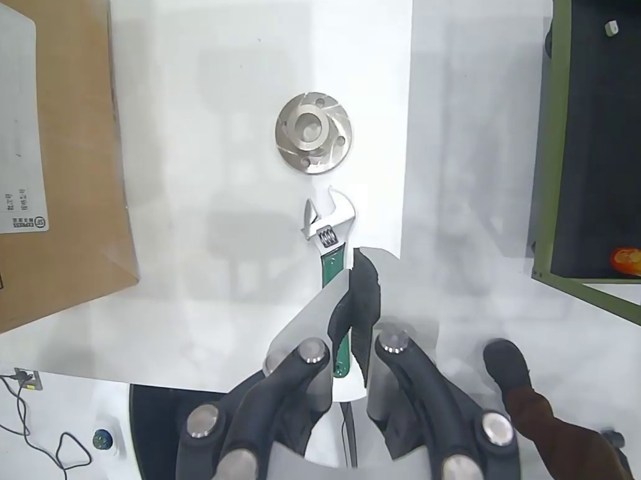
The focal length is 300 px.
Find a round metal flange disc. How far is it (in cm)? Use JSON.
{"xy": [313, 127], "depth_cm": 20.7}
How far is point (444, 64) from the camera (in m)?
0.716
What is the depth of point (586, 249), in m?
0.677
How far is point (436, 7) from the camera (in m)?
0.690
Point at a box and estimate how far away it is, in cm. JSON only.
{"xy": [24, 277], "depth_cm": 16.7}
